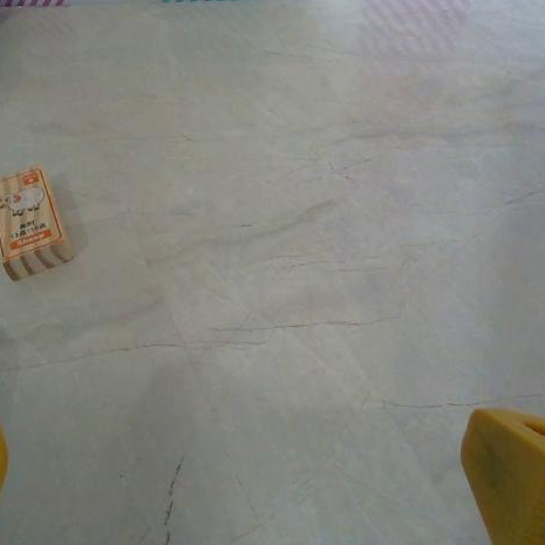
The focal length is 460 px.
For the small orange box at x=29, y=225, what's the left/right correction for the gripper? Reply in plain English. Answer: 9.3 centimeters left, more or less.
how far ahead along the gripper direction is the small orange box at x=29, y=225
Reply in plain English. Answer: 13.0 centimeters forward.
